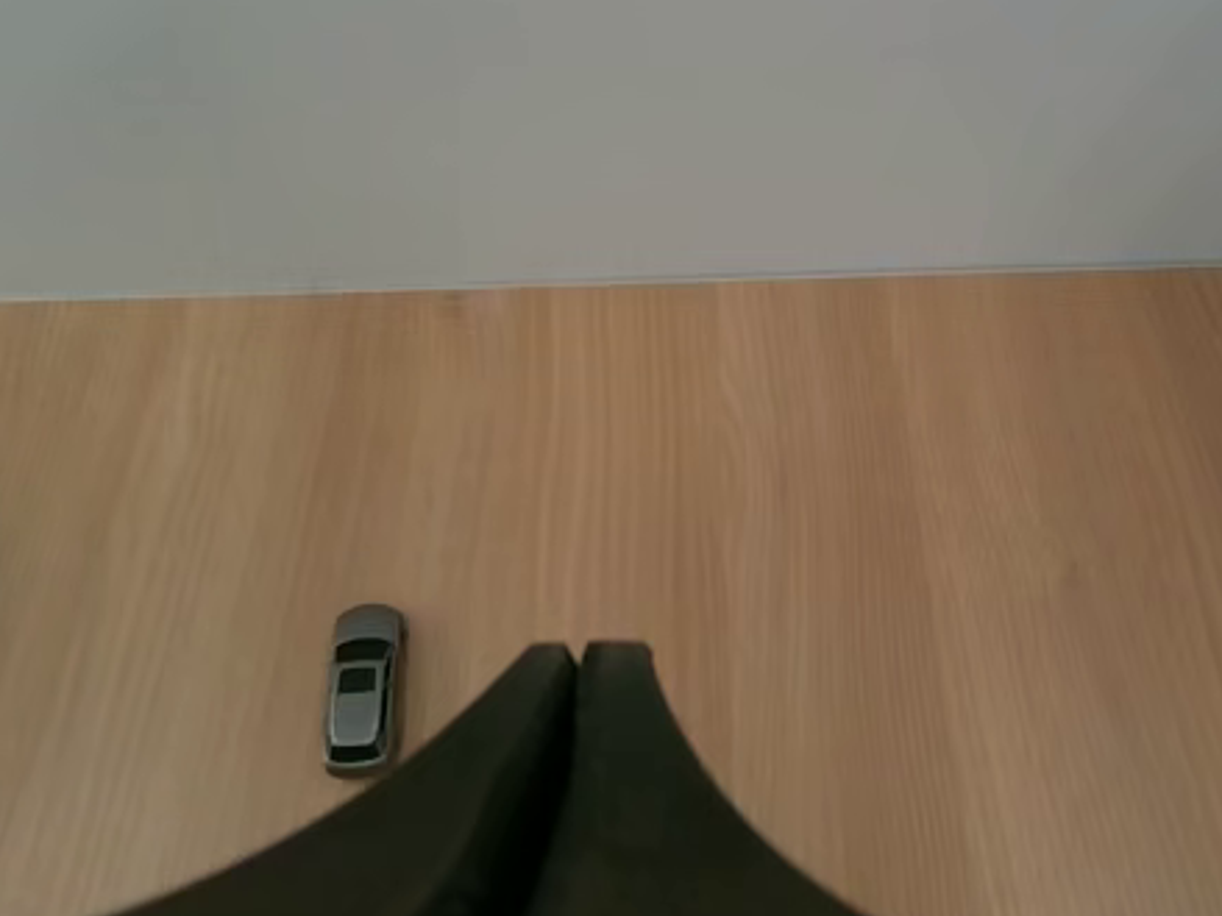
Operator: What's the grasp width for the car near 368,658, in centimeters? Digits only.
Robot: 2.4
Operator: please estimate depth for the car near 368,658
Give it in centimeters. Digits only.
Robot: 41.1
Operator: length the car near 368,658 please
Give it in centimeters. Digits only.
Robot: 6.5
